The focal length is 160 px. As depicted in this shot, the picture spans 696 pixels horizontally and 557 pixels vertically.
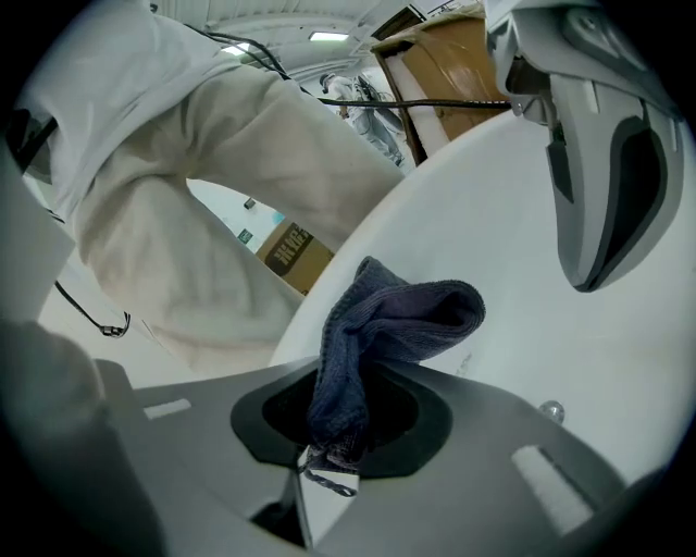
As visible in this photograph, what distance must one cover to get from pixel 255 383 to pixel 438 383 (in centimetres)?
7.9

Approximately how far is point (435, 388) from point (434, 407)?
12 mm

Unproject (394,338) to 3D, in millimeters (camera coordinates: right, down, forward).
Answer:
(28, 38, 96)

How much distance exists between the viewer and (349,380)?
0.259 feet

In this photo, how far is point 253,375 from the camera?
6.6 centimetres

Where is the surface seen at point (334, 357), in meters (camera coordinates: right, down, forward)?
(-0.007, 0.042, 0.082)

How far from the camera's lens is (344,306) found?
0.333ft

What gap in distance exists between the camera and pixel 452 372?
18.3cm

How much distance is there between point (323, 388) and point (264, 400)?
1.22 inches

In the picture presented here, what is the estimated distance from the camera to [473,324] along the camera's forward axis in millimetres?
76

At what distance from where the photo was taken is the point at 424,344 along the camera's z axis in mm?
90

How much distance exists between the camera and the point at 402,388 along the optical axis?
0.060 meters

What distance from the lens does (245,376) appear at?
63mm

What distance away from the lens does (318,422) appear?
6.1 centimetres

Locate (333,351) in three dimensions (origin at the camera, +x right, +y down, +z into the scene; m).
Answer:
(-0.008, 0.040, 0.084)
